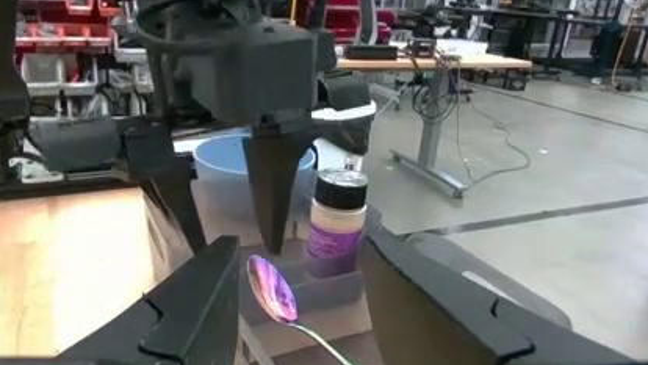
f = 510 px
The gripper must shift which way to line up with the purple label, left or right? Right.
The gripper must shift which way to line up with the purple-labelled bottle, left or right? Right.
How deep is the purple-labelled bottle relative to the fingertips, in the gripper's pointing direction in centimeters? 29 cm.
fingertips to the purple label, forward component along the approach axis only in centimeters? 28 cm.
